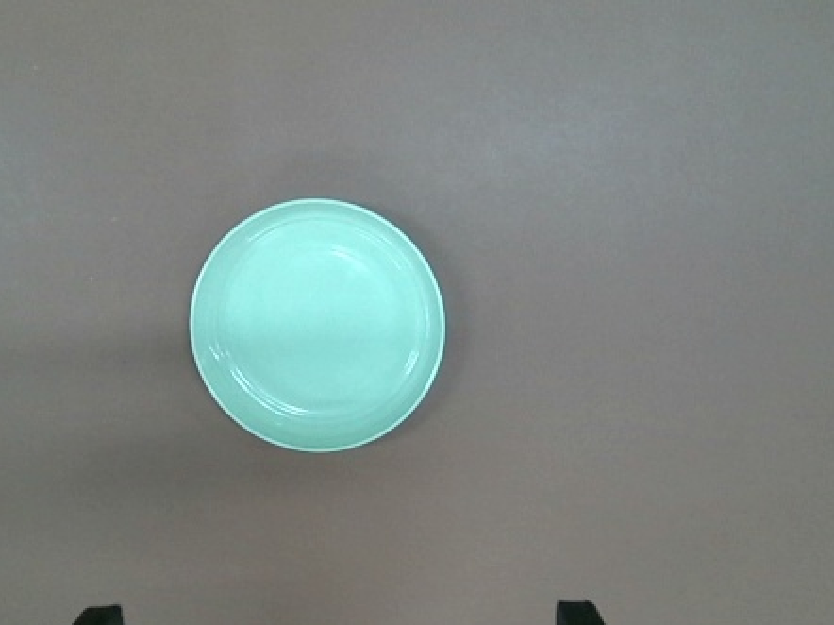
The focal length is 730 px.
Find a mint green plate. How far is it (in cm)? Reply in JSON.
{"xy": [316, 299], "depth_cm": 58.6}
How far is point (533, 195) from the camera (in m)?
0.570
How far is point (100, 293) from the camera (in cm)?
59.2
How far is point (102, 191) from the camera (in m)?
0.579
